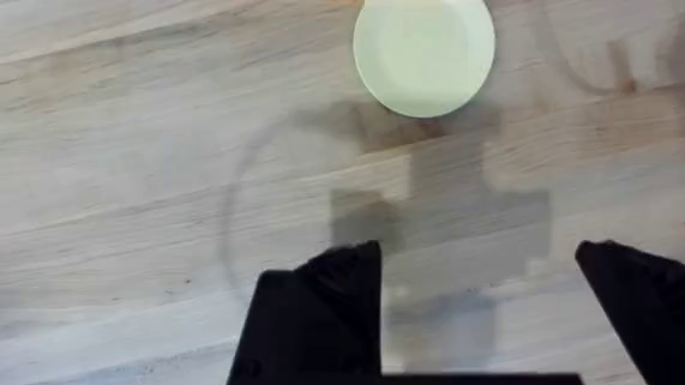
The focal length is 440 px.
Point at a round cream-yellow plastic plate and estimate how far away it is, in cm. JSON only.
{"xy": [422, 54], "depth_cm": 36.1}
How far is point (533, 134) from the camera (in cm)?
37.3
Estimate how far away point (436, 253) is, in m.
0.387
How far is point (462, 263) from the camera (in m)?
0.389
